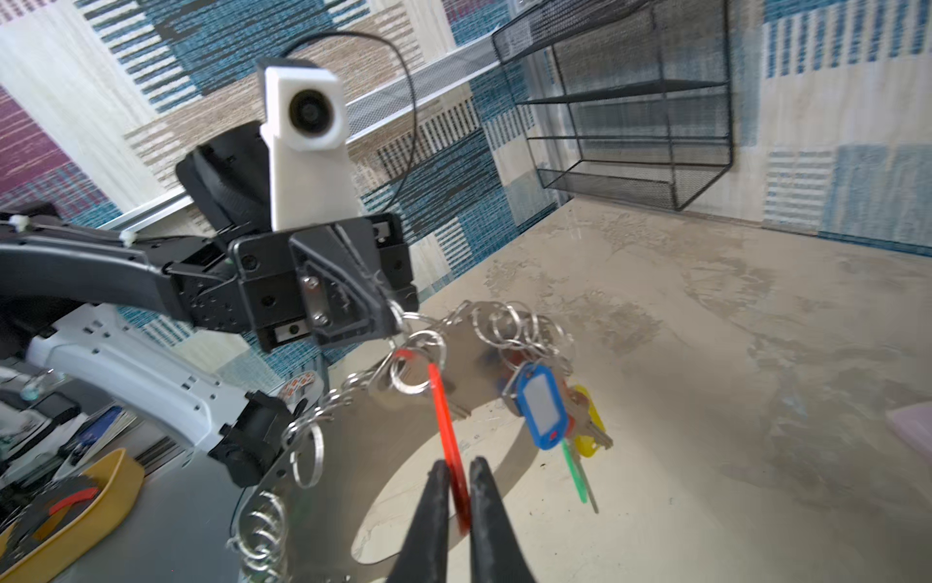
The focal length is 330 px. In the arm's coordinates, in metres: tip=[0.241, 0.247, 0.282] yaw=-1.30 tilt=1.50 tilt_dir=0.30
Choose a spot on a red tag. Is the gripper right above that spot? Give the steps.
Red tag: pixel (444, 418)
Spot straight below the gripper: below the image
Offset right in the image ≈ -0.003 m
Offset up in the image ≈ 0.016 m
Image right, in the arm's axes = (cos(yaw), sin(yaw)) = (cos(-1.30), sin(-1.30)) = (0.267, -0.964)
Image up, in the arm's axes = (-sin(yaw), cos(yaw)) = (0.964, 0.267)
Move = offset right × image right + offset up × image up = -0.003 × (0.267, -0.964) + 0.016 × (0.964, 0.267) = (0.015, 0.007) m
Target = tip + move = (0.241, 0.247) + (0.015, 0.007) = (0.256, 0.254) m
Distance to move = √(0.015² + 0.007²) = 0.017 m
Lined up (within 0.02 m)? 0.017 < 0.02, so yes
